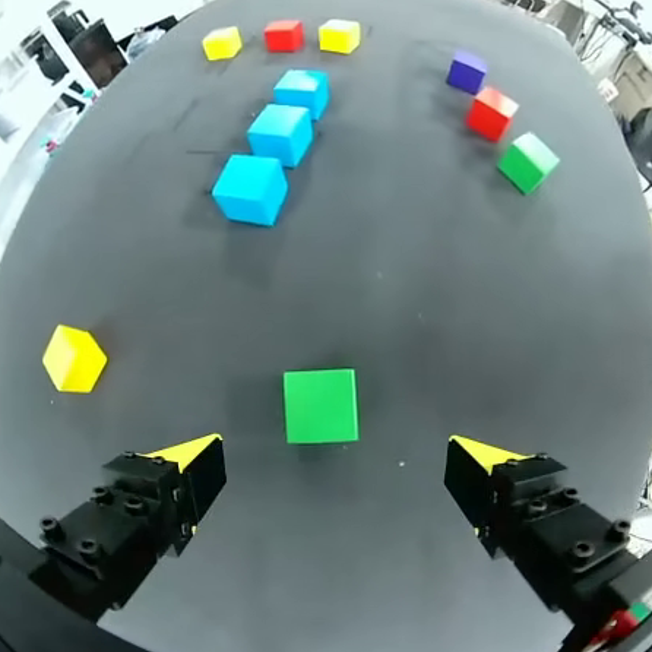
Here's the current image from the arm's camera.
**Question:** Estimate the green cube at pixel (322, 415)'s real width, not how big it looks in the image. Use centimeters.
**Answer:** 2.9 cm.

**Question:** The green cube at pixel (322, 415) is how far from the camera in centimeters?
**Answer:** 12.2 cm.

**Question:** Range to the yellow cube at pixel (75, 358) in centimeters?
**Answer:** 13.2 cm.

